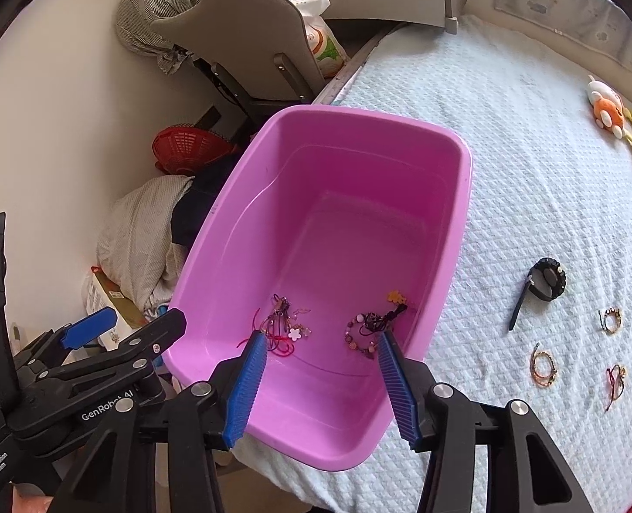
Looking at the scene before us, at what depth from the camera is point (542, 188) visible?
35.4cm

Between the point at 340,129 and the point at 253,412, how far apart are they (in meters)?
0.34

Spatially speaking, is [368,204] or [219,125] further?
[219,125]

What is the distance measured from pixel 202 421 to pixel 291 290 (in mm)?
363

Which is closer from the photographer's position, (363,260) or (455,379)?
(455,379)

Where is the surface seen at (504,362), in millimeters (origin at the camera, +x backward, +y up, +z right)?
(-304, -152, 281)

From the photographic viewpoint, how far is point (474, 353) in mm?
322

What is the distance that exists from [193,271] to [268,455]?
0.32m

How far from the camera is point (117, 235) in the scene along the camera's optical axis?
777mm

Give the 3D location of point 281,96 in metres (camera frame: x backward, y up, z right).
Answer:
(-0.744, 0.514, -0.112)

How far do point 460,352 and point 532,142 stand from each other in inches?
18.01

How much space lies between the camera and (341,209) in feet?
1.48

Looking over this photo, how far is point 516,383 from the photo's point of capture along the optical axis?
0.927ft

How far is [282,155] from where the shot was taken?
0.35m

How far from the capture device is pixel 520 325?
1.019ft

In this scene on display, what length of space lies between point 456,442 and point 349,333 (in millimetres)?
335

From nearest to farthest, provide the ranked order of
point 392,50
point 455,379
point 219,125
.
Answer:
1. point 455,379
2. point 392,50
3. point 219,125

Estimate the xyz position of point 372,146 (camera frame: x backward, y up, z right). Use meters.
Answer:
(-0.316, 0.141, 0.070)

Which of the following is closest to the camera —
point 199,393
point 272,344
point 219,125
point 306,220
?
point 199,393

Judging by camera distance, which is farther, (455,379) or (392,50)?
(392,50)

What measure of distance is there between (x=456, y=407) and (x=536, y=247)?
42.5 centimetres

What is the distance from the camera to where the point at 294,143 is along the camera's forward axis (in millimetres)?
351

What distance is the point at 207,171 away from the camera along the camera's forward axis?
2.595 feet
